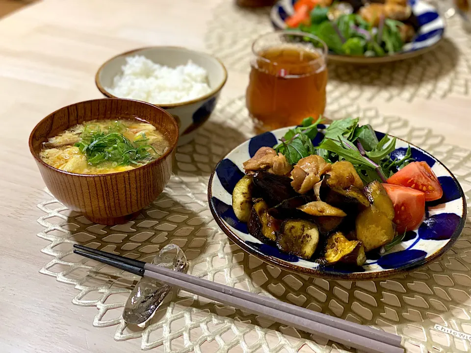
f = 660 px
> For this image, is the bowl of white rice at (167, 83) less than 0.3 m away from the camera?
no
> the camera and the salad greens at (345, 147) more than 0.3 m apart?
yes
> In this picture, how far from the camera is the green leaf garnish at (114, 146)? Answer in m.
0.563
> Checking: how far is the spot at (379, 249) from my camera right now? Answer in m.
0.530
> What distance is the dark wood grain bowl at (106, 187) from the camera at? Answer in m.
0.529
